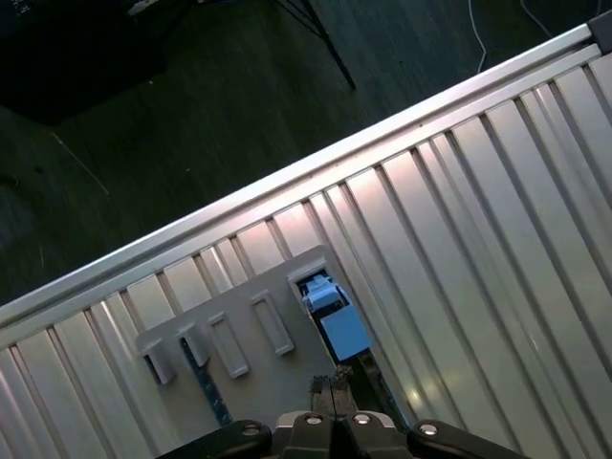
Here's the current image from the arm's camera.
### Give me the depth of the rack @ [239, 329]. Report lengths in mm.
358 mm

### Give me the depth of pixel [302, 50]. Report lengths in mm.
1204 mm

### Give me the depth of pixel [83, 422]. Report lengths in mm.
360 mm

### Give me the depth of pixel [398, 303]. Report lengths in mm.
373 mm

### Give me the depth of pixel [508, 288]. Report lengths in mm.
375 mm

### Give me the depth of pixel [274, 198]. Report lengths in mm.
373 mm

